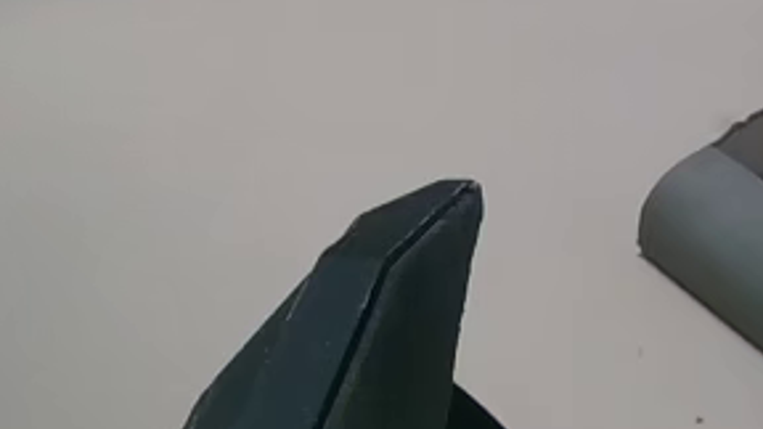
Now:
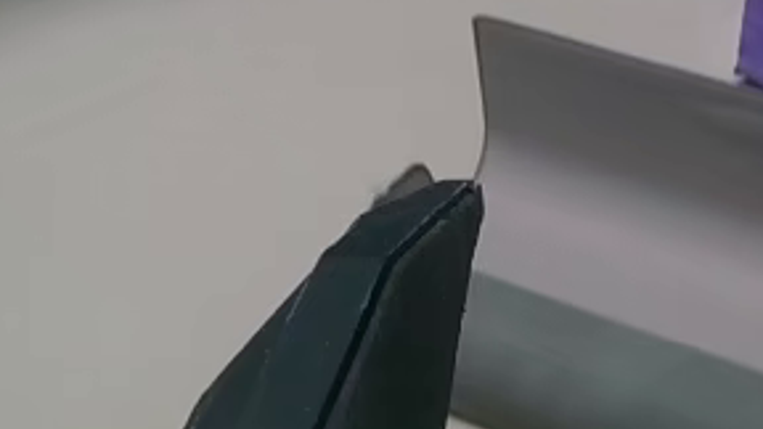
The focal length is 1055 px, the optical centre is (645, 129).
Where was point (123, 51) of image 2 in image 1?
out of view
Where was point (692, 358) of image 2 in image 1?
out of view
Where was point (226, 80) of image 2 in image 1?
out of view
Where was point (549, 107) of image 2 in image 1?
out of view
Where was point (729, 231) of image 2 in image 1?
out of view
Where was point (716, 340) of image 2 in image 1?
out of view
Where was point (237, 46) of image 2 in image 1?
out of view
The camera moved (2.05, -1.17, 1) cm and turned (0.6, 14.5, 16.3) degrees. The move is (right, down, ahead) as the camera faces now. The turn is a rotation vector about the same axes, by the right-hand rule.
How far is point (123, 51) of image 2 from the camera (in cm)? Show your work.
In image 1: out of view, so can't triangulate
Estimated depth ≈ 35.2 cm
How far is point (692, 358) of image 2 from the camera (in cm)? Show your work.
In image 1: out of view, so can't triangulate
Estimated depth ≈ 22.2 cm
